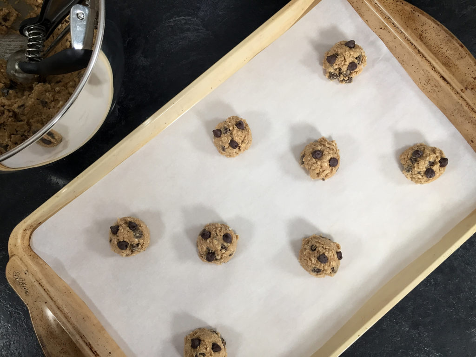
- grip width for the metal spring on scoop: 1.5 cm.
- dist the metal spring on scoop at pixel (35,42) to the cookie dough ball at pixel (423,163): 37.5 cm.
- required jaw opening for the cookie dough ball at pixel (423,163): 4.7 cm.
